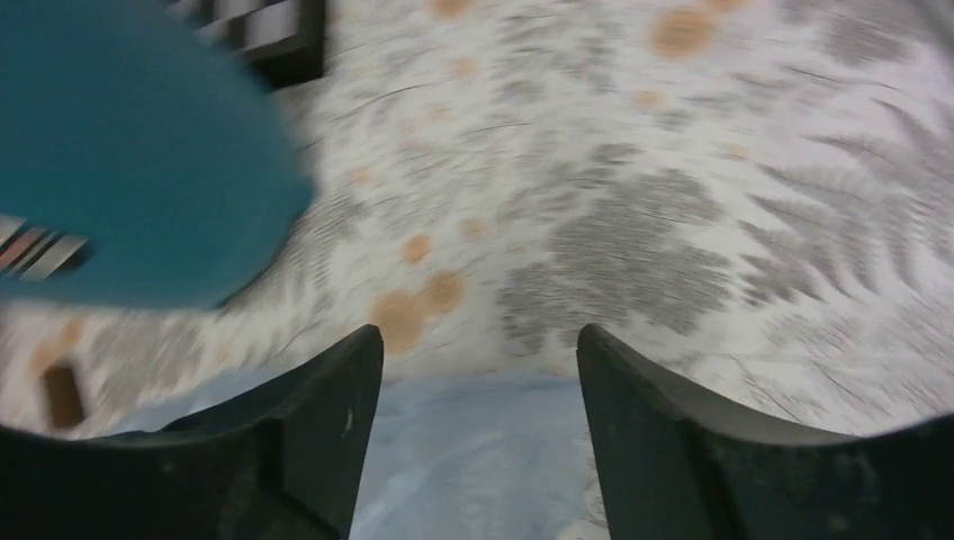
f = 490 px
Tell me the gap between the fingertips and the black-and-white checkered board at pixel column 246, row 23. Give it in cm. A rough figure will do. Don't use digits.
Thirty-nine centimetres
